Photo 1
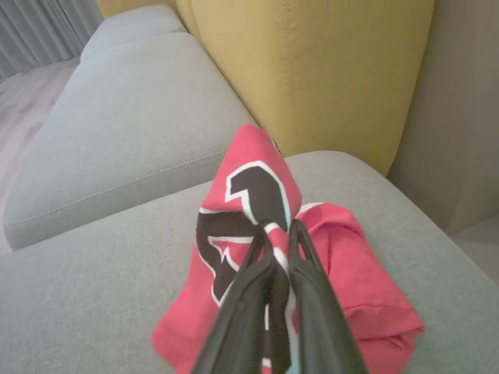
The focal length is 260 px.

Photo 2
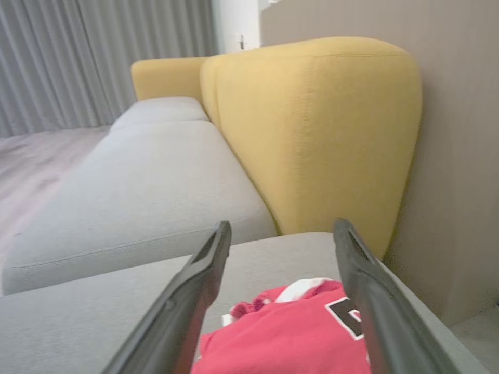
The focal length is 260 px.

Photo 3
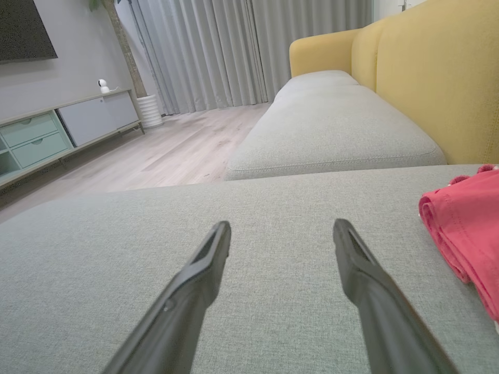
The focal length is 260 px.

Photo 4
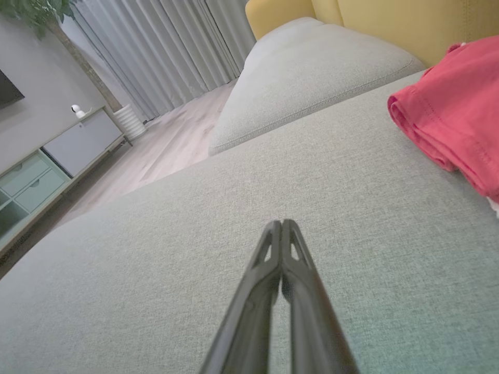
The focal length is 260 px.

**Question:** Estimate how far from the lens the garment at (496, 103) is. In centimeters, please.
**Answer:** About 16.6 cm

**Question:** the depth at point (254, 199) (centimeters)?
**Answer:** About 27.5 cm

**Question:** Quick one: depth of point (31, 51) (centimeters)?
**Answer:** About 278.5 cm

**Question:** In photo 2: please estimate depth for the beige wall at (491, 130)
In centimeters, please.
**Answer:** About 39.6 cm

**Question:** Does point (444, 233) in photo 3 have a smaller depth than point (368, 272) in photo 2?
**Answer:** No

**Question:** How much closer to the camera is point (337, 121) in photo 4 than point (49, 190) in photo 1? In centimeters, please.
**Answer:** 17.8 cm

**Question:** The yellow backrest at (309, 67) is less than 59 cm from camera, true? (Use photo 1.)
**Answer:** Yes

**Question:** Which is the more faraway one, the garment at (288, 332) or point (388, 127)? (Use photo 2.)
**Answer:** Point (388, 127)

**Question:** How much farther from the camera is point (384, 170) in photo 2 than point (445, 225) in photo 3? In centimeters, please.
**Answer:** 32.2 cm

